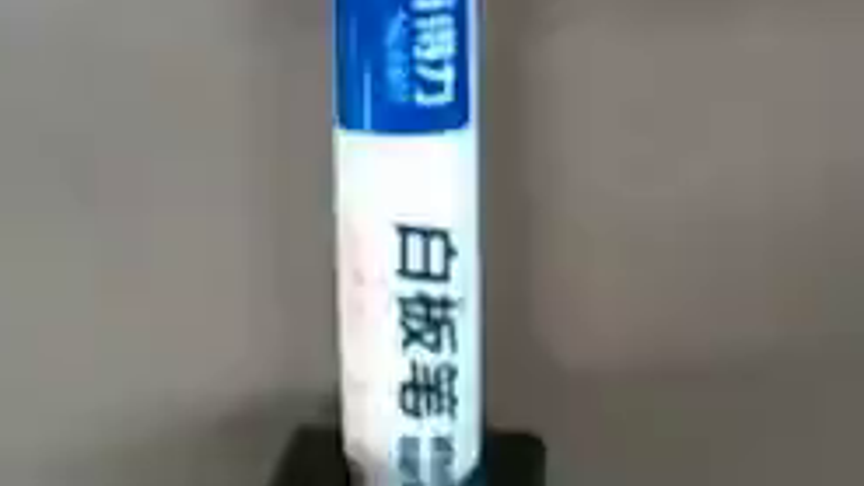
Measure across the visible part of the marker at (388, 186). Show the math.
True size: about 1.3 cm
Edge pixels: (338, 188), (475, 185)
Apparent size = sqrt((475 - 338)^2 + (188 - 185)^2) = 137 px
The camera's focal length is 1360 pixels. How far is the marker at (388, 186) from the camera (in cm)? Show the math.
Depth = focal length * true size / apparent size = 1360 * 1.3 / 137 = 12.9 cm
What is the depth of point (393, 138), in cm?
13.0
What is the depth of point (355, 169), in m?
0.132
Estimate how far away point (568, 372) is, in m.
0.163
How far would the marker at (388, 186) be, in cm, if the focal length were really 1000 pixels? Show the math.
Depth = focal length * true size / apparent size = 1000 * 1.3 / 137 = 9.5 cm
